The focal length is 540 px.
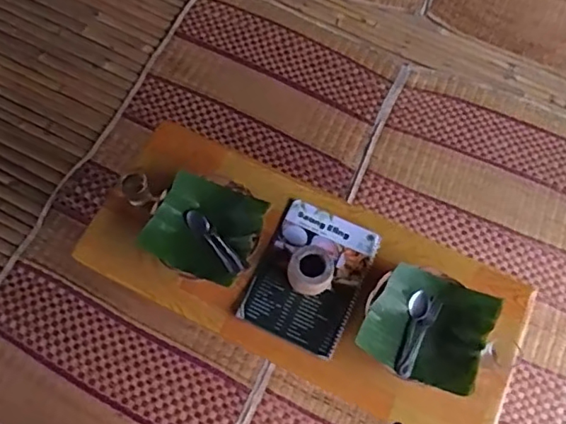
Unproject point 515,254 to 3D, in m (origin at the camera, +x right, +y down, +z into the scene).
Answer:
(0.668, 0.123, 1.565)

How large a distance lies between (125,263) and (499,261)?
3.396ft

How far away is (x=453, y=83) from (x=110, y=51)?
1.131 meters

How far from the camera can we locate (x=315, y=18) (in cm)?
187.9

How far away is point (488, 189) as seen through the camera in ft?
5.406

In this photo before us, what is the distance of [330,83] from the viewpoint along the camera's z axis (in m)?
1.783

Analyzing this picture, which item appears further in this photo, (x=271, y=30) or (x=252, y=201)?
(x=271, y=30)

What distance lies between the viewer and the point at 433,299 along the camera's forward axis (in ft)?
3.745

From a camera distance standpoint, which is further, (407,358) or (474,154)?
(474,154)

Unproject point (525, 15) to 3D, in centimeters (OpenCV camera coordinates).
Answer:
(86.2, -70.1, 193.8)

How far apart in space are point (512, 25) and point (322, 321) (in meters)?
1.376

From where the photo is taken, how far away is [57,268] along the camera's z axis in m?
1.469

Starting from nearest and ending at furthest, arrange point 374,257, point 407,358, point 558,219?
1. point 407,358
2. point 374,257
3. point 558,219

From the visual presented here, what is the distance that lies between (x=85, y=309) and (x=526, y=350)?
1170 millimetres

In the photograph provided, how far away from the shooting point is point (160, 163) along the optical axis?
131.5 centimetres

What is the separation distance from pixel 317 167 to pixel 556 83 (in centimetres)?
87.0

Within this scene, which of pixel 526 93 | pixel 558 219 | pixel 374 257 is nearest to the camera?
pixel 374 257

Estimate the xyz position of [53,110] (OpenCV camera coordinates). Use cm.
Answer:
(-70.7, -31.3, 167.8)

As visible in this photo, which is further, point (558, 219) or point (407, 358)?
point (558, 219)

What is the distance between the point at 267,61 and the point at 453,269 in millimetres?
995

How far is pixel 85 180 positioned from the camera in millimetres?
1576

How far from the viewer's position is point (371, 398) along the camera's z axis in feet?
3.522

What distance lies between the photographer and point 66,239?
1.498 meters
